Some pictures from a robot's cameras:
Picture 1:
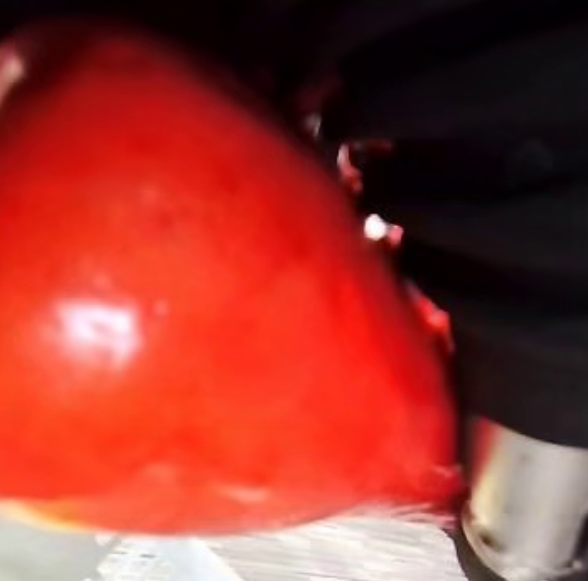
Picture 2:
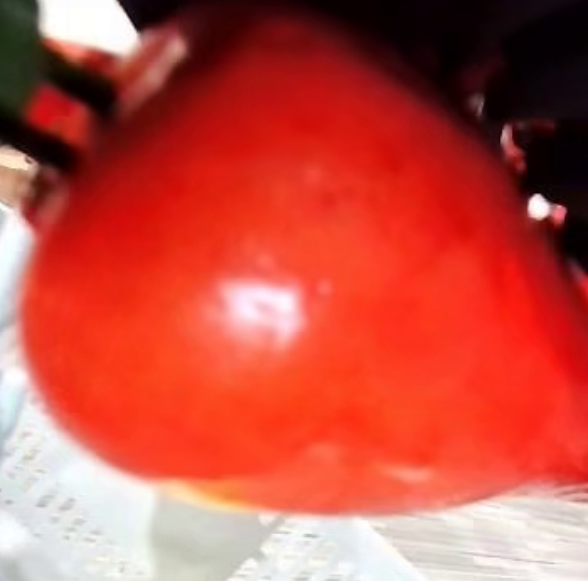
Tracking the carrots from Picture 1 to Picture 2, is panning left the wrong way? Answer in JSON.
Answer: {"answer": "yes"}
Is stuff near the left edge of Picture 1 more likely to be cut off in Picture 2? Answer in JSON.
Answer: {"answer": "no"}
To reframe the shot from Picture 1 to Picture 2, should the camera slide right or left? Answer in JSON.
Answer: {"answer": "left"}
